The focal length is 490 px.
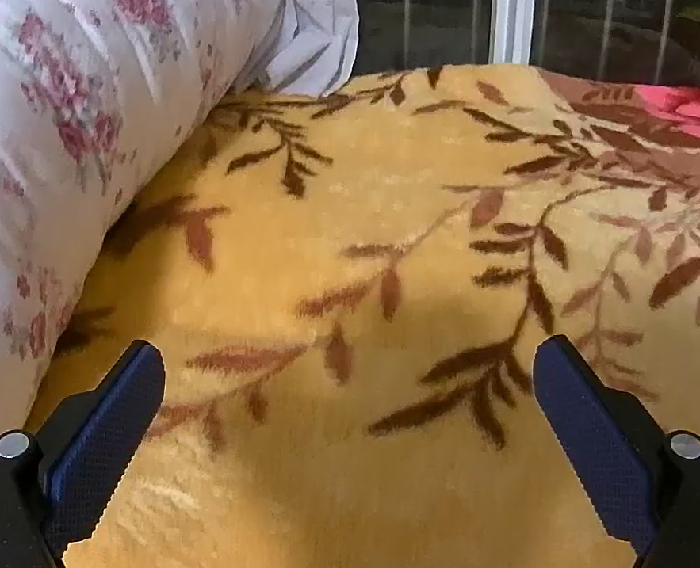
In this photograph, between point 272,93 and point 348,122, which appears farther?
point 272,93

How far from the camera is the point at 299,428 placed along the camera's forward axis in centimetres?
23.5

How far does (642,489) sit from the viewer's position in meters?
0.066

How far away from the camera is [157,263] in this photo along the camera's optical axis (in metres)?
0.340

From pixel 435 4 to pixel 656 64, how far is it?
15.56 inches

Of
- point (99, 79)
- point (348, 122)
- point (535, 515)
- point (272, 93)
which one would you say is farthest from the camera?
point (272, 93)

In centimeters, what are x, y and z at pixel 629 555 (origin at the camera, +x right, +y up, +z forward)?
(12.0, -12.5, 16.4)

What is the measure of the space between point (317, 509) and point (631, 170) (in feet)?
1.461

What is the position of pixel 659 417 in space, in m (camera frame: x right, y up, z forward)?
(0.173, -0.082, 0.229)

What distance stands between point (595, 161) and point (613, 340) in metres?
0.249

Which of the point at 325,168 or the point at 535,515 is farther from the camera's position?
the point at 325,168

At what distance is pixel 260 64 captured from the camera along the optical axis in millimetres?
551

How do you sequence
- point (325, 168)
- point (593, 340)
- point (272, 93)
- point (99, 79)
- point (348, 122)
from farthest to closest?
point (272, 93), point (348, 122), point (325, 168), point (593, 340), point (99, 79)

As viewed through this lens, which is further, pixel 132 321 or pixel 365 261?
pixel 365 261

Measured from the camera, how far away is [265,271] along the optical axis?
330 mm

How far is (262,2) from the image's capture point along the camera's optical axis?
493 millimetres

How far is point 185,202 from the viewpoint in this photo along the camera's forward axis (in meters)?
0.380

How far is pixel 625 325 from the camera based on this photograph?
0.962ft

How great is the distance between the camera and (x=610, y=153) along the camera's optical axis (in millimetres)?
461

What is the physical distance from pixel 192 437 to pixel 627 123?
1.884ft

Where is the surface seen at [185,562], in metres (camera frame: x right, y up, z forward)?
(-0.067, -0.118, 0.170)

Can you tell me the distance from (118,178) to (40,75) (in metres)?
0.094

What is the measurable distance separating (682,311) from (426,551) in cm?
25.6
